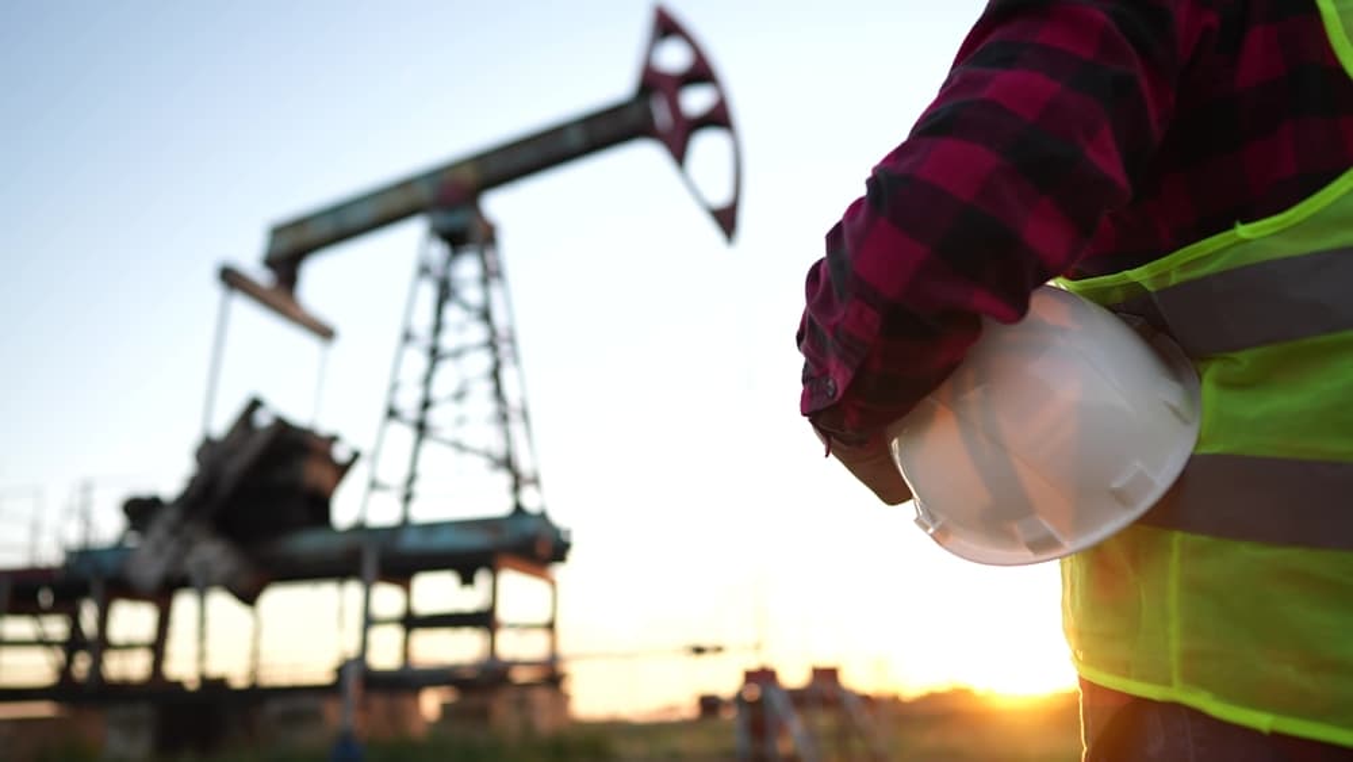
The picture puts the white hard hat at pixel 1049,435 at a depth of 40.6 in.
Along the camera's viewing axis, the surface at 1258,516 is 35.5 in out.
Seen from the camera, the surface at 1172,596 lies at a depth of 37.1 in.
Taking the surface at 1102,79 as the reference, the surface at 1131,237 is farther away by 5.2 in.
The distance from the white hard hat at pixel 1049,435 to the surface at 1258,516 is 6.7 in.
